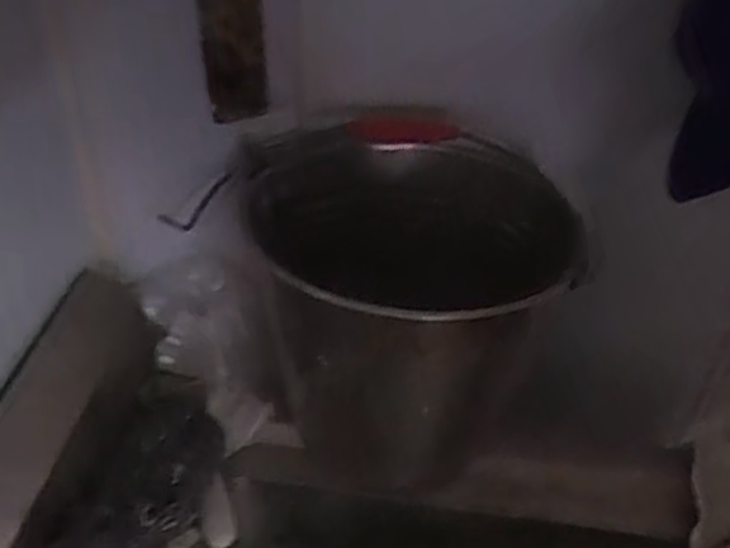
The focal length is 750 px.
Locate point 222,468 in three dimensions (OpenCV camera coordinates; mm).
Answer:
(-108, 148, 573)

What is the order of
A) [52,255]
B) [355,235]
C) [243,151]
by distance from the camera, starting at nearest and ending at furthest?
[52,255] → [243,151] → [355,235]

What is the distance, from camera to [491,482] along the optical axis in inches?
22.50

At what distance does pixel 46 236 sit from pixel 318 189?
0.702 ft

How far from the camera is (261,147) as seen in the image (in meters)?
0.589

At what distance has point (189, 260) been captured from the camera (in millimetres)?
603

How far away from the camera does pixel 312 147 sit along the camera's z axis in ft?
1.990

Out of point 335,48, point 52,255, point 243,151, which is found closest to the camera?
point 52,255

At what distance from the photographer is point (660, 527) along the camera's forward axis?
56.1cm

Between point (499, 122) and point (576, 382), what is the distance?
0.330 metres

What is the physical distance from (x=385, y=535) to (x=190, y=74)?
378mm

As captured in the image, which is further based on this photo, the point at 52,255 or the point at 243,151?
the point at 243,151

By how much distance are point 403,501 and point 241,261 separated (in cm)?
23.1

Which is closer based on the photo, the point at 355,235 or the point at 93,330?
the point at 93,330

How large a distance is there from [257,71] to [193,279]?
182 millimetres

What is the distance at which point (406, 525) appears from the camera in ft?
1.918

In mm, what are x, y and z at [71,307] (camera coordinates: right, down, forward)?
(-213, 24, 548)

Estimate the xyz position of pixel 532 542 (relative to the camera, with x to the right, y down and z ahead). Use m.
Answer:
(0.130, 0.208, 0.585)

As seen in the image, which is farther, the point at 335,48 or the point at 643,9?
the point at 335,48

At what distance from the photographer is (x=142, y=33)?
36.7 cm

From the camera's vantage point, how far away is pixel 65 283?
545 millimetres

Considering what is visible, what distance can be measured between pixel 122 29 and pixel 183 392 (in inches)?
13.14

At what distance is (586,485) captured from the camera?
591mm
